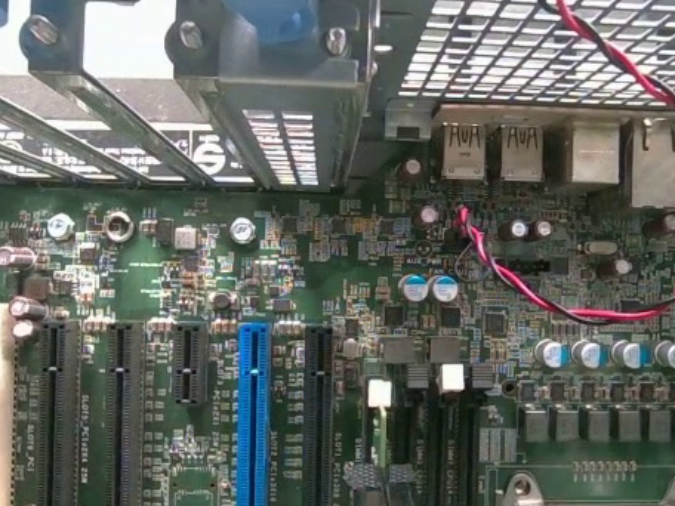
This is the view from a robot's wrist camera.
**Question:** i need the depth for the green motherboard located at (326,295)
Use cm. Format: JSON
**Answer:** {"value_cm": 19.3}

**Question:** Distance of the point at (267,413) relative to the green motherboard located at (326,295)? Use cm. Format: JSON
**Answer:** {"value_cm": 4.2}

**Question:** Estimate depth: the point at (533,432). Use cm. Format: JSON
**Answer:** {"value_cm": 18.5}

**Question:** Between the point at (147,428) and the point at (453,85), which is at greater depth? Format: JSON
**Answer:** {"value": "point at (147,428)"}

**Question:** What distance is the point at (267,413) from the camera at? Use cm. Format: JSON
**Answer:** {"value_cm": 18.5}

